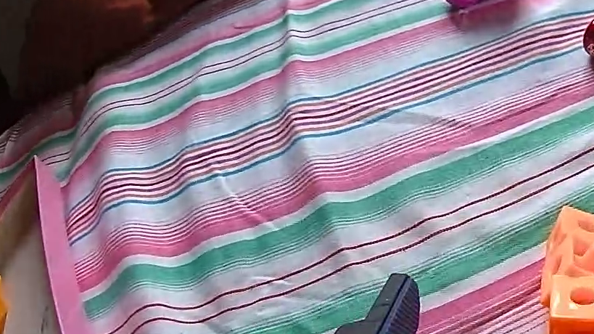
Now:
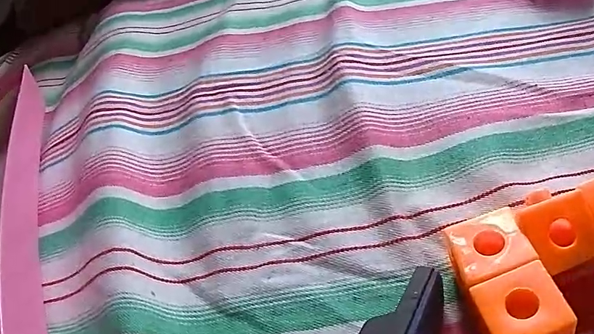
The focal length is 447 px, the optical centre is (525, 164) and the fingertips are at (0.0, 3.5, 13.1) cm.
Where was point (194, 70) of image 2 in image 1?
[179, 139]
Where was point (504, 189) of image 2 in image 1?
[425, 223]
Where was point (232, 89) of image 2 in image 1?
[213, 155]
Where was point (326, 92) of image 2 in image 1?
[286, 148]
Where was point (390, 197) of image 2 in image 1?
[339, 234]
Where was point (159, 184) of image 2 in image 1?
[170, 246]
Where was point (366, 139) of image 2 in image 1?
[318, 187]
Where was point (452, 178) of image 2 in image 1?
[386, 216]
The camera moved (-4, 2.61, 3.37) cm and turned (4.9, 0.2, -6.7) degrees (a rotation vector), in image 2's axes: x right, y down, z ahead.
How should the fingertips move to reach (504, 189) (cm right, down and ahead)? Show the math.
In image 1: (425, 223)
Lens distortion: small
Corrected for the turn = (425, 223) rotated by (-4.9, -0.2, 6.7) degrees = (413, 250)
Shift in x = 413 - 504 = -91 px
Pixels from centre = 413 - 525 = -112 px
Depth = (focal length * move right - pixels from centre * move ahead) / shift = (447 * (-4) - (-112) * 3.37) / (-91) = (-1788 - (-377.44)) / (-91) = -1410.56 / (-91) = 15.5 cm
Right of the camera = (x - centre x) * depth / focal length = (504 - 525) * 15.5 / 447 = -0.7 cm
Down from the camera = (y - centre y) * depth / focal length = (189 - 164) * 15.5 / 447 = 0.9 cm
Offset = (right, down, depth) - fingertips = (-0.7, 0.9, 15.5) - (0.0, 3.5, 13.1) = (-0.7, -2.6, 2.4) cm
Between the fingers? no
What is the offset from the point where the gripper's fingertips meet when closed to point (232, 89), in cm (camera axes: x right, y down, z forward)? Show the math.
In image 1: (213, 155)
Lens distortion: noticeable, but triangulation still works here
Corrected for the turn = (213, 155) rotated by (-4.9, -0.2, 6.7) degrees = (212, 157)
Shift in y = 157 - 89 = 68 px
Pixels from centre = 157 - 164 = -7 px
Depth = (focal length * move down - pixels from centre * move ahead) / shift = (447 * 2.61 - (-7) * 3.37) / 68 = (1166.67 - (-23.59)) / 68 = 1190.26 / 68 = 17.5 cm
Right of the camera ≈ -13.8 cm
Down from the camera ≈ -3.5 cm
Offset = (right, down, depth) - fingertips = (-13.8, -3.5, 17.5) - (0.0, 3.5, 13.1) = (-13.8, -7.0, 4.4) cm
Between the fingers? no
